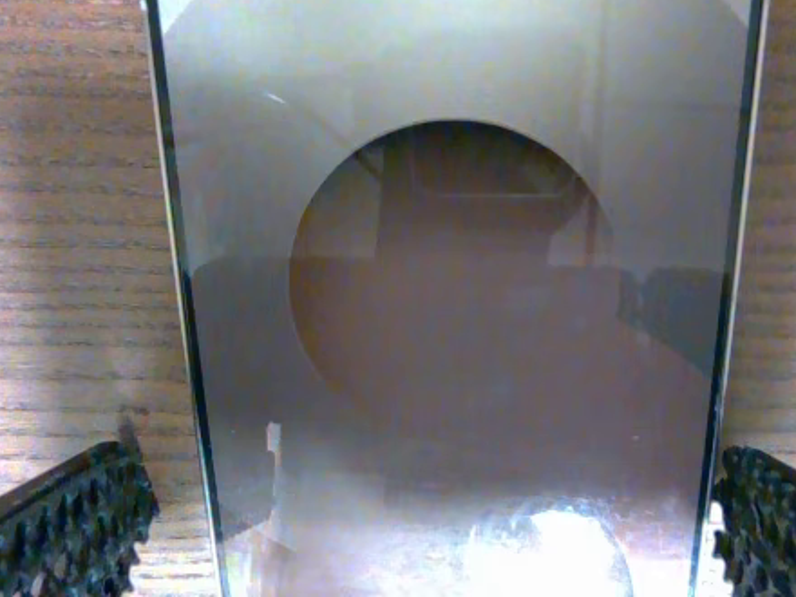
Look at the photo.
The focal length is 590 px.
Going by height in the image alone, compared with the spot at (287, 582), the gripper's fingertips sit higher.
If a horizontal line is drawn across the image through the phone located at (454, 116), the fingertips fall below it.
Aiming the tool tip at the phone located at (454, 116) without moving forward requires 0.2 centimeters to the right and 5.7 centimeters up.
